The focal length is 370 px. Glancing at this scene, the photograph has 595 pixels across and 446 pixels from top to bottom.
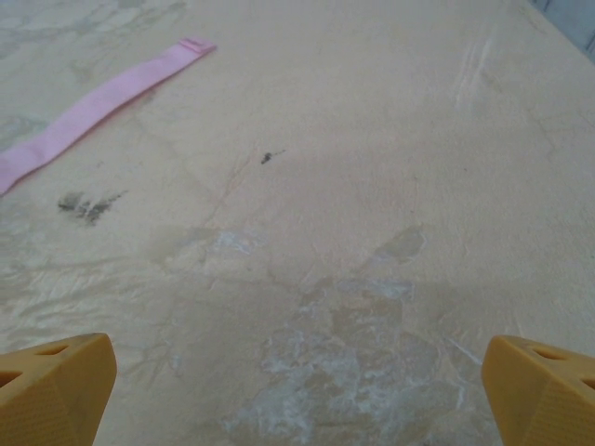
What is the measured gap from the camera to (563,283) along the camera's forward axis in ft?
0.499

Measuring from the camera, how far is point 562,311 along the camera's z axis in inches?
5.73

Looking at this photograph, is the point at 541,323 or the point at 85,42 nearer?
the point at 541,323

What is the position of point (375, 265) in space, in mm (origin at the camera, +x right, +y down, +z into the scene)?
(35, 20, 162)

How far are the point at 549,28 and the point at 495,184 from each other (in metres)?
0.168

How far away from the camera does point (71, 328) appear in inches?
6.04

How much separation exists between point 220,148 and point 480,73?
0.175 meters

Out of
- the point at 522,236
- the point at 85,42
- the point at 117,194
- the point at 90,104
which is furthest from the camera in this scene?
the point at 85,42

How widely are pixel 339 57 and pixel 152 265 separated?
0.190 meters

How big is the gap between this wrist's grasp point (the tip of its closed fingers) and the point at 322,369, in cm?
5.1

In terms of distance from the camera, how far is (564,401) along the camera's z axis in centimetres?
6.7

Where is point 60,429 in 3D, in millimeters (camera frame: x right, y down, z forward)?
(-49, 44, 76)

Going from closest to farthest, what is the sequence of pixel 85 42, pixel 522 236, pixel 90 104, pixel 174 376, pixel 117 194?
pixel 174 376, pixel 522 236, pixel 117 194, pixel 90 104, pixel 85 42

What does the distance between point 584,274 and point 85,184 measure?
0.247 m

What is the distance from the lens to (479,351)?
139 mm

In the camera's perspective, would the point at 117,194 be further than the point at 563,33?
No

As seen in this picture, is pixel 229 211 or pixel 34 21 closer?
pixel 229 211

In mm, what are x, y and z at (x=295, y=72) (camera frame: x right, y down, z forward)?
(0, -101, 250)

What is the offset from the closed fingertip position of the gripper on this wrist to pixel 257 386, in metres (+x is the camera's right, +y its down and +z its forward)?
(-0.015, 0.028, 0.042)

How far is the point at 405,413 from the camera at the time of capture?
0.128 meters

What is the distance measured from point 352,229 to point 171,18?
10.06 inches

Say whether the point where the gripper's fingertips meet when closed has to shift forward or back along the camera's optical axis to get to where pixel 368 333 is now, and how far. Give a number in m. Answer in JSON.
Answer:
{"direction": "forward", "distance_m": 0.052}

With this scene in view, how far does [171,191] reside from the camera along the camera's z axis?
0.637ft

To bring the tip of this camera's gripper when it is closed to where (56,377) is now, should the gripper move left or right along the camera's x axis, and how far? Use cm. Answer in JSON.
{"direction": "left", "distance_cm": 5.0}

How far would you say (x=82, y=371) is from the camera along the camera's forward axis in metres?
0.083

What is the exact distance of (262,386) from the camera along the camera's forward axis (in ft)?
0.447

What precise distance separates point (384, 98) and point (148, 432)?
21.1 centimetres
